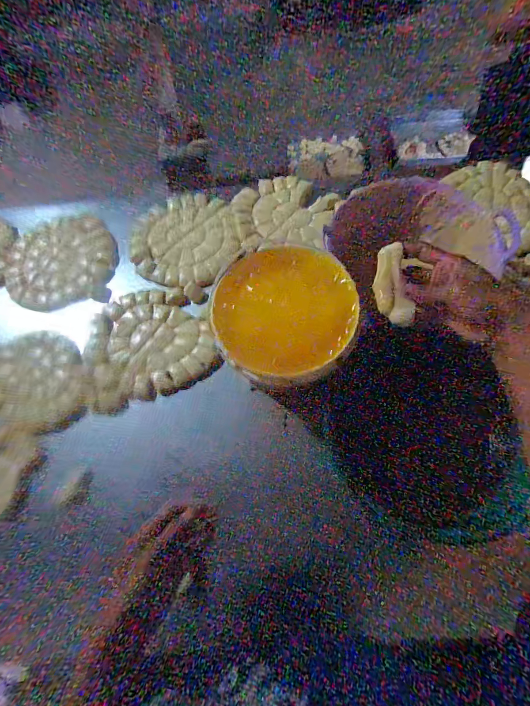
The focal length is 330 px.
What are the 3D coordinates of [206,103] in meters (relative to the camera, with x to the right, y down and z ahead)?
(-0.122, -0.517, 0.682)

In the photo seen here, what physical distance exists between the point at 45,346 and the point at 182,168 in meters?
0.47

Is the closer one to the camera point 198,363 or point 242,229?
point 198,363

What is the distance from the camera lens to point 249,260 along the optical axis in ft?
2.21

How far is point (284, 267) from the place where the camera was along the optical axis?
645mm

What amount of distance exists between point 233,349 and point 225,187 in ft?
1.28

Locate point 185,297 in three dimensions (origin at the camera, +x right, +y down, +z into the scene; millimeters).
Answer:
(-161, -112, 667)

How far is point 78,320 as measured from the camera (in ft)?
2.52

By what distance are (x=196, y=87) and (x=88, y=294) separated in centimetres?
47.7

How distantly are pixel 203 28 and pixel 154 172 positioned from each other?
0.27m

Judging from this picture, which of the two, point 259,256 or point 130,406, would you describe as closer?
point 130,406

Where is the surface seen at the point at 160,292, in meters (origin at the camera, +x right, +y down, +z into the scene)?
(-0.214, -0.123, 0.673)

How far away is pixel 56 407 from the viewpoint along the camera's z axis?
2.000 feet

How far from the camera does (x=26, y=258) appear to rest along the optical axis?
2.314 feet

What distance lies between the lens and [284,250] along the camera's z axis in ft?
2.26

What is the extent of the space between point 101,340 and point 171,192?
14.39 inches

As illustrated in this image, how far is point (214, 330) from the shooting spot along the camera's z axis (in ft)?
2.08

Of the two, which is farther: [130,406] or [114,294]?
[114,294]

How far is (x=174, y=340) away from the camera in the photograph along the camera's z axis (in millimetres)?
639

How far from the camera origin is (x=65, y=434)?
57.4 cm

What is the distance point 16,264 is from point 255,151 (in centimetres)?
57.0
